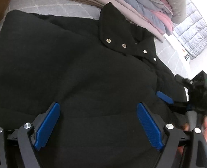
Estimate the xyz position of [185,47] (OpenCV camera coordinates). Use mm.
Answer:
(1238, -504, 1249)

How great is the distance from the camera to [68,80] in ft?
0.493

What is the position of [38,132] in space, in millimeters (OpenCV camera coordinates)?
(-48, 38, 66)

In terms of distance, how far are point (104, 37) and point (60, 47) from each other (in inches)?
4.93

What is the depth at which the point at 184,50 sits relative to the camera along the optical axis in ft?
3.837

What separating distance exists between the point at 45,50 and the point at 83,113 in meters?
0.104

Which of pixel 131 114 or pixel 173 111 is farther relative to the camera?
pixel 173 111

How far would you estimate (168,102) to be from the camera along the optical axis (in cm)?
28.2

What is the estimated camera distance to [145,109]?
106mm

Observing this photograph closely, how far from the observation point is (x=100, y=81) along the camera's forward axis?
0.604ft

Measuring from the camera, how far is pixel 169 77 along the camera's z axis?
37.9cm

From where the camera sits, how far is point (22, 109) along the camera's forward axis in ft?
0.336

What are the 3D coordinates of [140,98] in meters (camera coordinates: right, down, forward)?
(0.080, 0.032, 0.230)

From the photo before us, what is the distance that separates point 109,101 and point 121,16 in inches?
11.09

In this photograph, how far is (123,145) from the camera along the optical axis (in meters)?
0.162

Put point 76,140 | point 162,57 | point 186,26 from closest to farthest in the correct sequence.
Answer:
point 76,140
point 162,57
point 186,26

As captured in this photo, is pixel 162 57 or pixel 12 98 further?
pixel 162 57

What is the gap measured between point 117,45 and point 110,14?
4.58 inches

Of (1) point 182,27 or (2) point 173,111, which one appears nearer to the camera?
(2) point 173,111

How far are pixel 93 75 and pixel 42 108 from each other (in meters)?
0.093

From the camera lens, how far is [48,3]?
21.8 cm

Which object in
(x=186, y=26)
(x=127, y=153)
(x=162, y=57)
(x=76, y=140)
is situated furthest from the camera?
(x=186, y=26)

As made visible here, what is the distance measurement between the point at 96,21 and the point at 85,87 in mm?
196
